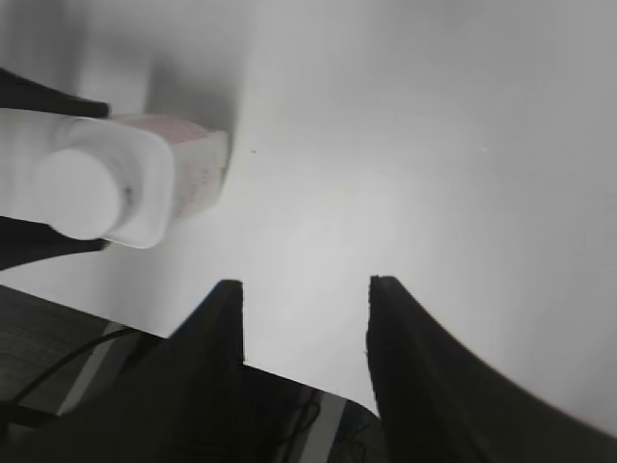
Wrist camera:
Input: Depth reading at the bottle at (136, 188)? Report lengths in mm.
Output: 195 millimetres
Input: Can you tell me whether the spot at (228, 351) or the spot at (407, 194) is closer to the camera?
Output: the spot at (228, 351)
Input: When you look at this photo, can you tell me which of the two, the spot at (596, 362) or the spot at (430, 324), is positioned farther away from the camera that took it?
Output: the spot at (596, 362)
Input: Estimate the true distance between the bottle at (136, 188) and the spot at (158, 158). Report lengths in mm.
Output: 22 millimetres
